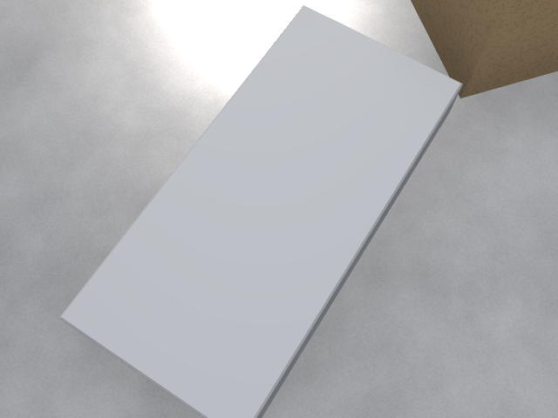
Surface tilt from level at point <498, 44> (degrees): 90
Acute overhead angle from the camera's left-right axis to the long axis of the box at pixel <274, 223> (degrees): 58
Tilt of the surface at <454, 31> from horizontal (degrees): 90
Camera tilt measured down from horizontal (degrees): 67
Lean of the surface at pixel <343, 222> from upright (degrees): 90
